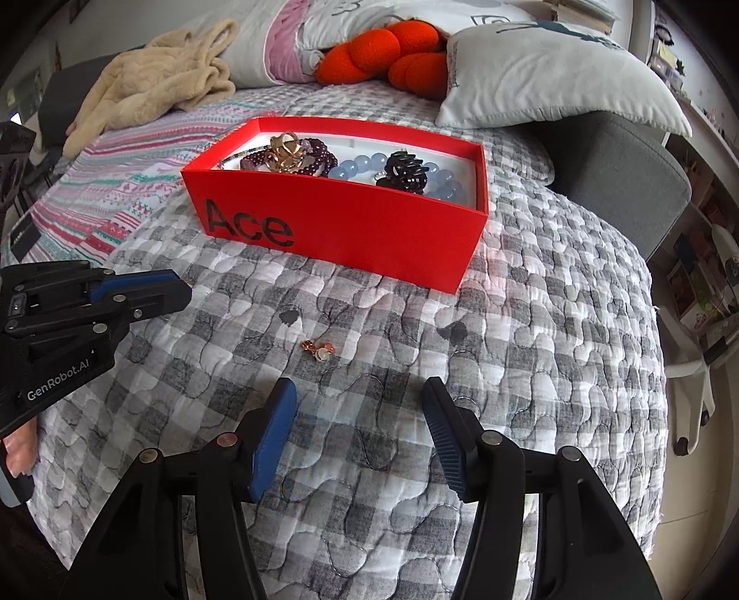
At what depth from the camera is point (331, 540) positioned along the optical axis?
0.086 meters

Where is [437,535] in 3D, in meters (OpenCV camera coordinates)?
(0.031, 0.092, 0.087)

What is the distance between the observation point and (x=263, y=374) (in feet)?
0.422

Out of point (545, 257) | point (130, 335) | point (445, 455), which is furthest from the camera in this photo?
point (545, 257)

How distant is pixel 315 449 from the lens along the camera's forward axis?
11.0 centimetres

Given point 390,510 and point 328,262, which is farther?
point 328,262

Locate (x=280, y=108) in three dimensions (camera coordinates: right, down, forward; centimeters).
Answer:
(-14.6, -37.0, 40.3)

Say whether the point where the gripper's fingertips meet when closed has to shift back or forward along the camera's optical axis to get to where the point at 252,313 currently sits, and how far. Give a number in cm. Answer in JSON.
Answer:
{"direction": "forward", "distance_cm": 1.9}

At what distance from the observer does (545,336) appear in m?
0.144

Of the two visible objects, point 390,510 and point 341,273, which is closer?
point 390,510

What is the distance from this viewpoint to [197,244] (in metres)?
0.180

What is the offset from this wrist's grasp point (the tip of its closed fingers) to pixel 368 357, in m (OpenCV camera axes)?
(0.003, -0.014, 0.006)

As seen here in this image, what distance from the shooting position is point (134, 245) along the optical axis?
18.3 cm

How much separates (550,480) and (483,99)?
0.434 metres

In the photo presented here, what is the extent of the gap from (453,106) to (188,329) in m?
0.434

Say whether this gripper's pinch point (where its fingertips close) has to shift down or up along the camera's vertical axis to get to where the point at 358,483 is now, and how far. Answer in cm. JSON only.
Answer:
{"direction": "down", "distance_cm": 3.4}

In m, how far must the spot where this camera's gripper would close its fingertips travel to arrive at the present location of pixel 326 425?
0.024

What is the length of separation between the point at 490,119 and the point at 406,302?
36.0 centimetres

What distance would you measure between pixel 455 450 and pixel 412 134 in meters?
0.193

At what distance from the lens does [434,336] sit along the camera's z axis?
14.3 cm

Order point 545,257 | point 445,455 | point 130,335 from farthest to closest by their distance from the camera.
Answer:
point 545,257, point 130,335, point 445,455

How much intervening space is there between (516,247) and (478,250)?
3.6 cm

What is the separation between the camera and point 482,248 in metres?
0.185

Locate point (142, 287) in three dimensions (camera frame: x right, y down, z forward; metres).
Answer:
(-0.116, -0.013, 0.118)

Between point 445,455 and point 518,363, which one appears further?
point 518,363

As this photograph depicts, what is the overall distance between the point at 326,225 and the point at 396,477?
128 millimetres

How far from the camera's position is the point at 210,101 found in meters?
0.552
